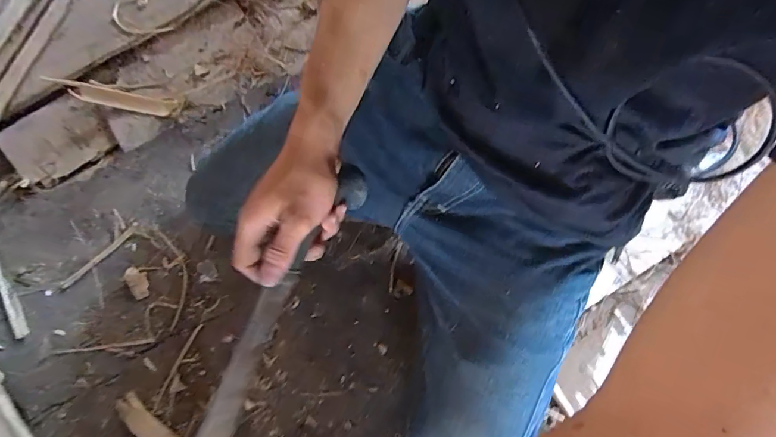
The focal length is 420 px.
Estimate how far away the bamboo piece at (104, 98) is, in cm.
79.1
